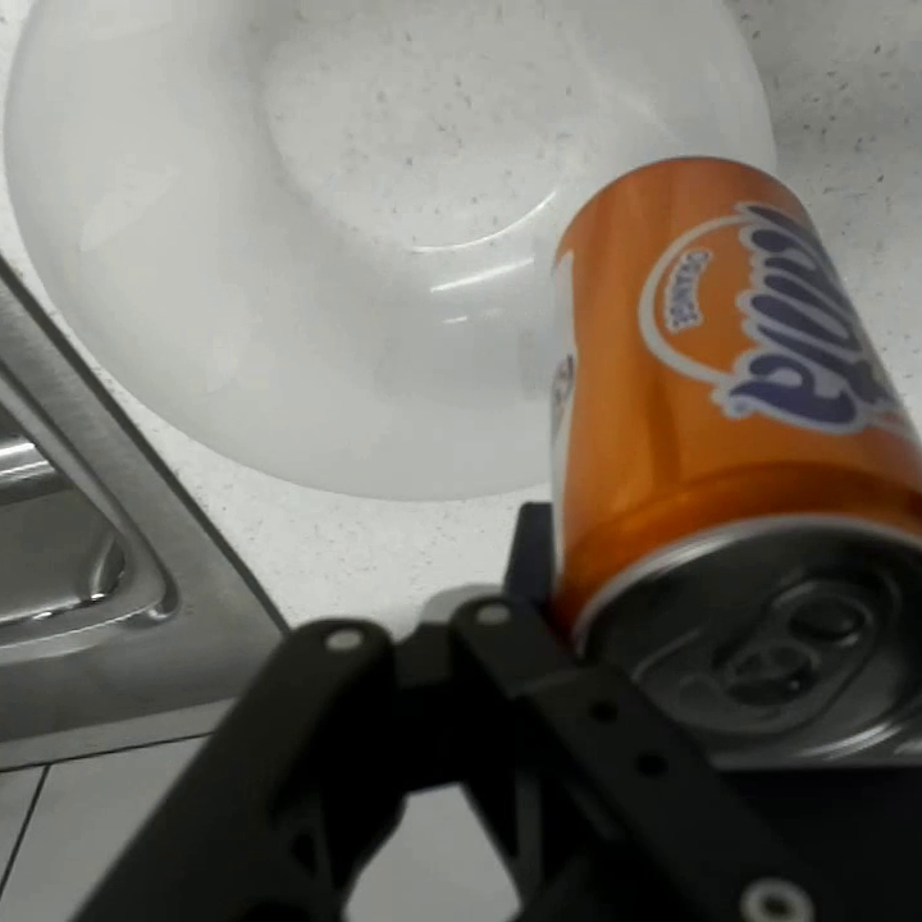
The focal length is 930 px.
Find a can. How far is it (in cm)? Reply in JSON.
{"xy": [771, 571], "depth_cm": 12.2}
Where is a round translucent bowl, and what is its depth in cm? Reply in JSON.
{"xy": [305, 170], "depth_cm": 32.8}
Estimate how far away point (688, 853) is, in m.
0.074
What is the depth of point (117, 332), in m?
0.284
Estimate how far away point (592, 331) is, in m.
0.160
